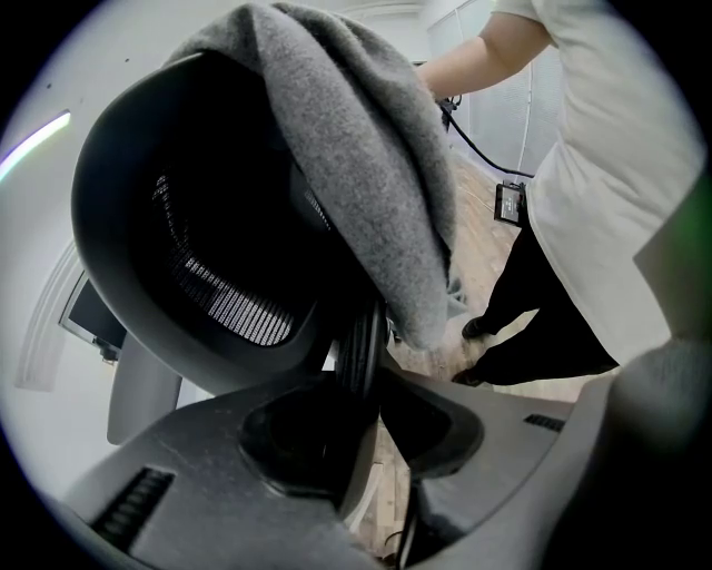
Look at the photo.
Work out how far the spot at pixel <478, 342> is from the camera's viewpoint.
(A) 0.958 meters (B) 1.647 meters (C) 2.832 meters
(A) 0.958 meters
